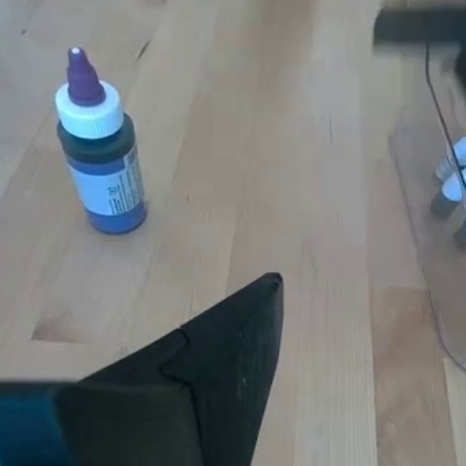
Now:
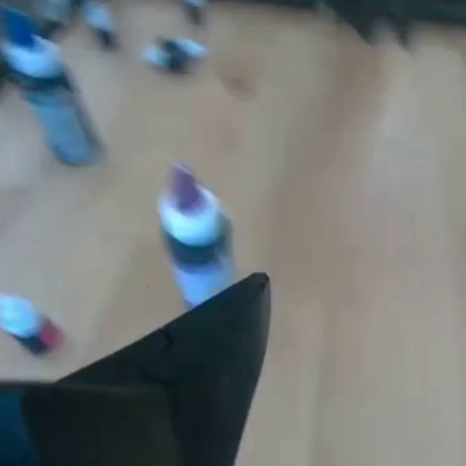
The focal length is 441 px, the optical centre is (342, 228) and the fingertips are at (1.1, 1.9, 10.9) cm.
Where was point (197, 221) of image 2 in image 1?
[94, 112]
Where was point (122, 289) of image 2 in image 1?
[9, 195]
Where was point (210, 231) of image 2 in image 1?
[110, 124]
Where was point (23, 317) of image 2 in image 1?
out of view
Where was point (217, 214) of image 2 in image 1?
[119, 108]
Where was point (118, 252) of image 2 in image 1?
[3, 156]
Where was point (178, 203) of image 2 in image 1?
[72, 91]
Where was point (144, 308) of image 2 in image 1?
[35, 215]
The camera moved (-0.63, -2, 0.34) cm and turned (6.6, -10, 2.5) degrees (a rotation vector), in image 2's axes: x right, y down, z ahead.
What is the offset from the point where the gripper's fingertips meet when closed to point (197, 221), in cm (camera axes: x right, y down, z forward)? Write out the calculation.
Match in image 1: (94, 112)
Lens distortion: small
Without the rotation = (94, 112) rotated by (-6.6, 10, -2.5) degrees = (188, 180)
Parallax in y = 180 - 221 = -41 px
Pixels from centre = 180 - 228 = -48 px
Depth = (focal length × move down - pixels from centre × move ahead) / parallax = (441 × (-2) - (-48) × 0.34) / (-41) = (-882 - (-16.32)) / (-41) = -865.68 / (-41) = 21.1 cm
Right of the camera = (x - centre x) × depth / focal length = (197 - 342) × 21.1 / 441 = -6.9 cm
Down from the camera = (y - centre y) × depth / focal length = (221 - 228) × 21.1 / 441 = -0.3 cm
From the fingertips = (right, down, depth) - fingertips = (-6.9, -0.3, 21.1) - (1.1, 1.9, 10.9) = (-8.0, -2.2, 10.2) cm
Is that point where the fingertips would close? no
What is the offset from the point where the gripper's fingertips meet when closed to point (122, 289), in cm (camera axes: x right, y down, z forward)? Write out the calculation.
Match in image 1: (9, 195)
Lens distortion: small
Without the rotation = (9, 195) rotated by (-6.6, 10, -2.5) degrees = (117, 258)
Parallax in y = 258 - 289 = -31 px
Pixels from centre = 258 - 228 = 30 px
Depth = (focal length × move down - pixels from centre × move ahead) / parallax = (441 × (-2) - 30 × 0.34) / (-31) = (-882 - 10.2) / (-31) = -892.2 / (-31) = 28.8 cm
Right of the camera = (x - centre x) × depth / focal length = (122 - 342) × 28.8 / 441 = -14.4 cm
Down from the camera = (y - centre y) × depth / focal length = (289 - 228) × 28.8 / 441 = 4.0 cm
From the fingertips = (right, down, depth) - fingertips = (-14.4, 4.0, 28.8) - (1.1, 1.9, 10.9) = (-15.5, 2.1, 17.9) cm
Is that point where the fingertips would close? no
